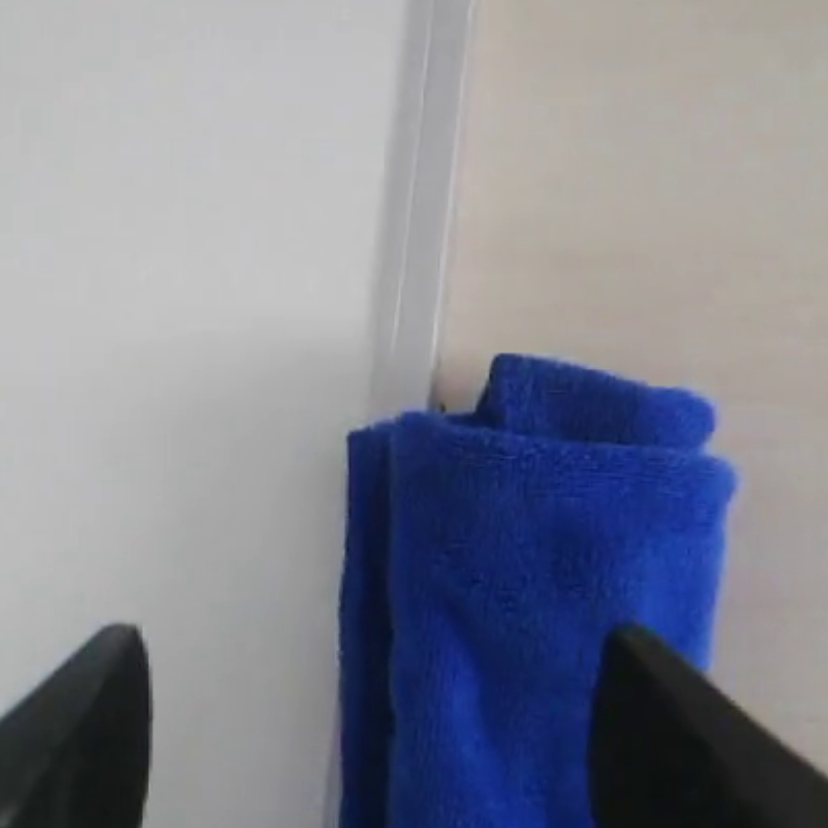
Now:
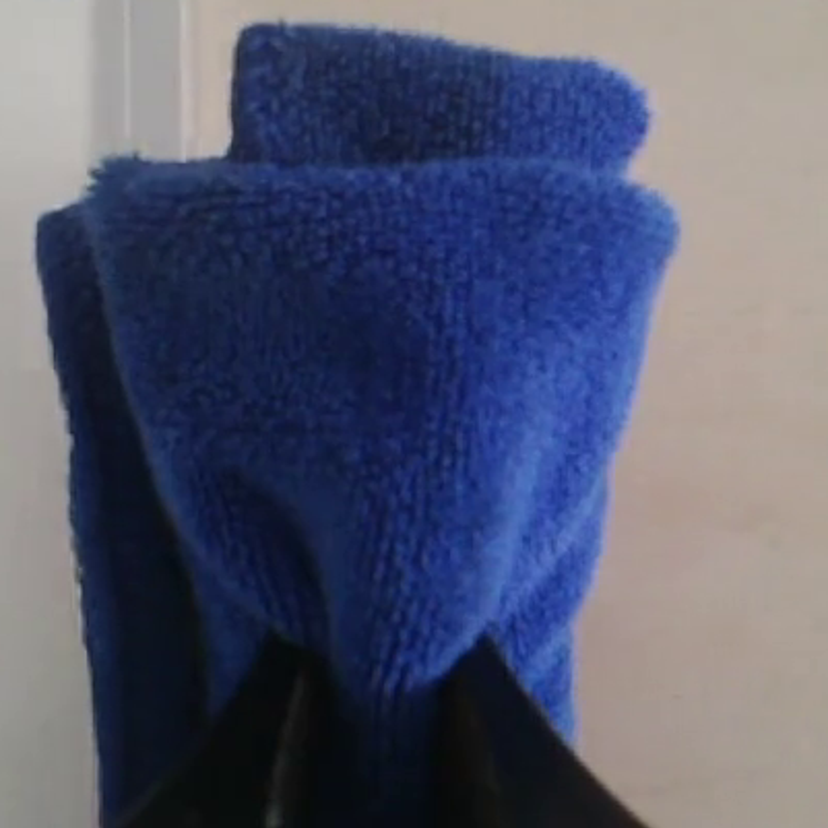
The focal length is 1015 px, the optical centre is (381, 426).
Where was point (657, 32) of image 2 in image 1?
[820, 65]
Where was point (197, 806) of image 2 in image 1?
on the gripper
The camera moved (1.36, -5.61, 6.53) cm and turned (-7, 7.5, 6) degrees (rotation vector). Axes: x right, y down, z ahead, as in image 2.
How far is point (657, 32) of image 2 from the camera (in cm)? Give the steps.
Match in image 1: (820, 65)
Lens distortion: small
With the camera's turn undone = (820, 65) rotated by (7, -7.5, -6) degrees = (643, -100)
Parallax in y = -100 - 32 = -132 px
Pixels from centre = -100 - 426 = -526 px
Depth = (focal length * move down - pixels from centre * move ahead) / parallax = (1015 * (-5.61) - (-526) * 6.53) / (-132) = (-5694.15 - (-3434.78)) / (-132) = -2259.37 / (-132) = 17.1 cm
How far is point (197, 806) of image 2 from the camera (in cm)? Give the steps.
Match in image 1: it moves with the camera, so can't triangulate
Depth by eye ≈ 8.0 cm
